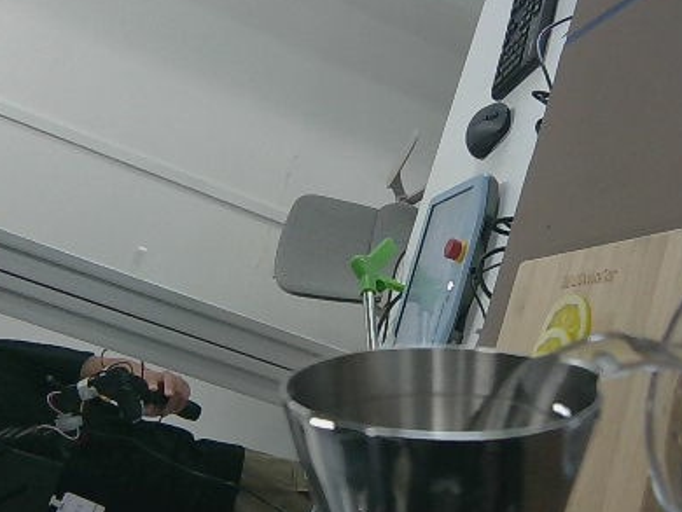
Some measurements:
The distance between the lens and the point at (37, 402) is 1668 millimetres.
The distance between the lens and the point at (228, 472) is 1655 millimetres.
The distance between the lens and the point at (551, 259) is 629 millimetres.
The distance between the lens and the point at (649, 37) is 644 millimetres.
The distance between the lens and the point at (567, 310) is 567 millimetres.
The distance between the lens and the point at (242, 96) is 2662 millimetres.
